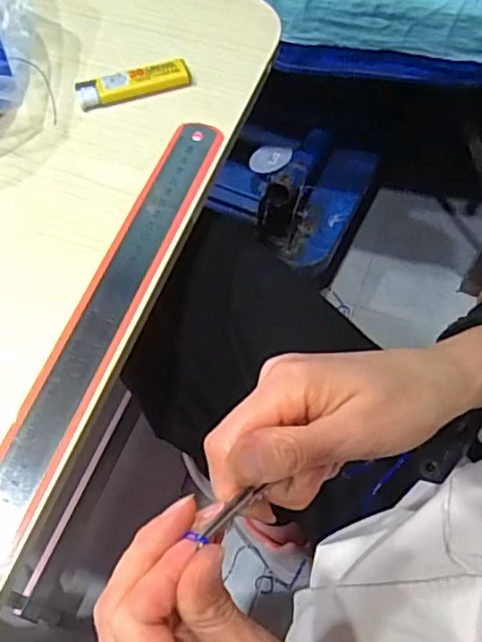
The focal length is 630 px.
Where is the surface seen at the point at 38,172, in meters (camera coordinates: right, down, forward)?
(-0.137, -0.099, 0.434)

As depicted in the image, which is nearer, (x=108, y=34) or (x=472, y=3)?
(x=108, y=34)

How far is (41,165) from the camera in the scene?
43.6cm

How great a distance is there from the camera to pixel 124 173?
0.433 m

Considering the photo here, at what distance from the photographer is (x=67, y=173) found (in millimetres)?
433

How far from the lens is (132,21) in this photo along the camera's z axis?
1.702ft

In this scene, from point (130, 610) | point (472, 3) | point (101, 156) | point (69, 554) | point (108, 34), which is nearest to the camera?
point (130, 610)

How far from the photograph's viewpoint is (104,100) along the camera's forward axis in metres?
0.463

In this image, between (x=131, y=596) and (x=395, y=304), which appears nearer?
(x=131, y=596)

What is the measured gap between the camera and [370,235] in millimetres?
1034

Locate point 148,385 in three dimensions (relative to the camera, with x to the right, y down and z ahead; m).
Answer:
(-0.073, 0.053, 0.494)

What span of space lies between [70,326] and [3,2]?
238mm

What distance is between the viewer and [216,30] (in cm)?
51.0

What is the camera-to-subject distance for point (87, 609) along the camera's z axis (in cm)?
74.4

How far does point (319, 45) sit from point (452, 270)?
473 millimetres

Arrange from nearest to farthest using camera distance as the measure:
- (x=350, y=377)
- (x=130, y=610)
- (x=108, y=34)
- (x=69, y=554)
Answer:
(x=130, y=610)
(x=350, y=377)
(x=108, y=34)
(x=69, y=554)

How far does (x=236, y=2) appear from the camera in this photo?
1.724ft

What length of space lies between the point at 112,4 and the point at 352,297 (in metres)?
0.569

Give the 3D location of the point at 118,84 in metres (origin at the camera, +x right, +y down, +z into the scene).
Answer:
(-0.087, -0.166, 0.462)

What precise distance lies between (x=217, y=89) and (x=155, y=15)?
0.322ft

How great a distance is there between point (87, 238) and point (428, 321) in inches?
26.96

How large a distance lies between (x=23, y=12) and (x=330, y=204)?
1.660 feet
